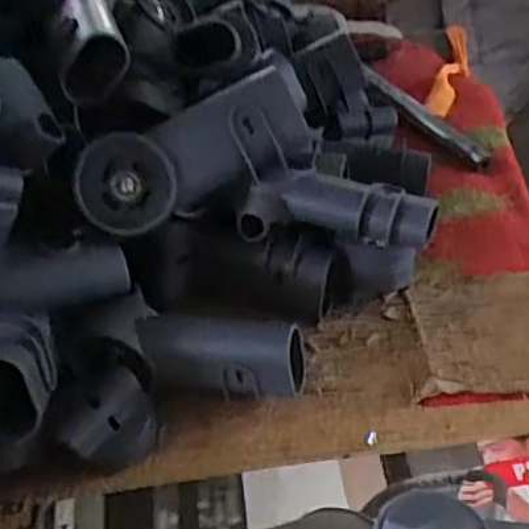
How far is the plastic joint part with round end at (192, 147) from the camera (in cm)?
53.1
